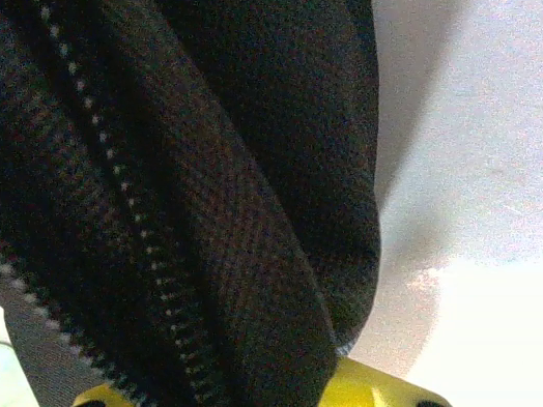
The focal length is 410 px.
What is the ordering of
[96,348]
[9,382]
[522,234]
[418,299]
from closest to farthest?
1. [96,348]
2. [522,234]
3. [418,299]
4. [9,382]

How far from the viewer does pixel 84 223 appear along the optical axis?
0.06m

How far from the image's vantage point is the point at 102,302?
6.3 cm

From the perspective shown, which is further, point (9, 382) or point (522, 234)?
point (9, 382)

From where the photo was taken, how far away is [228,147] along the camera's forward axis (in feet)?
0.21

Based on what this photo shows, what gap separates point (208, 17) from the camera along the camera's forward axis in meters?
0.08

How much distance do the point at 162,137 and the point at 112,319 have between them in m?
0.03

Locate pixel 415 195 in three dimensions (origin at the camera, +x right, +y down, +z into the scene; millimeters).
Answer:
(32, -2, 91)

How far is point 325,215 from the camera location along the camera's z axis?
8.7 cm

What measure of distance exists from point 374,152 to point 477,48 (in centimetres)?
2.7

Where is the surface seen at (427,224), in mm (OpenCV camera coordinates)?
(35, 5, 93)

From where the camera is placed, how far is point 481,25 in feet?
0.23

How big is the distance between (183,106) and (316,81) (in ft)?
0.09

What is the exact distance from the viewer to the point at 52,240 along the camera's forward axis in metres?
0.06

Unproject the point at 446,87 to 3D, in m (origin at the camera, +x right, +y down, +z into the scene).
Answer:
(0.033, -0.022, 0.078)

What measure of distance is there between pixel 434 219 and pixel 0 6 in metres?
0.09

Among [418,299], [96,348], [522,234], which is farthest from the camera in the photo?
[418,299]

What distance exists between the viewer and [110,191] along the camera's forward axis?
0.06m

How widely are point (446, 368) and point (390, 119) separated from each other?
70 mm

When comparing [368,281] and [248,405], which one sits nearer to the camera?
[248,405]

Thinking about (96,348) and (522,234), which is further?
(522,234)

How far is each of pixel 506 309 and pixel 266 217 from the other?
0.06 m

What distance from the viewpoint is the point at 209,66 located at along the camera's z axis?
0.08 m
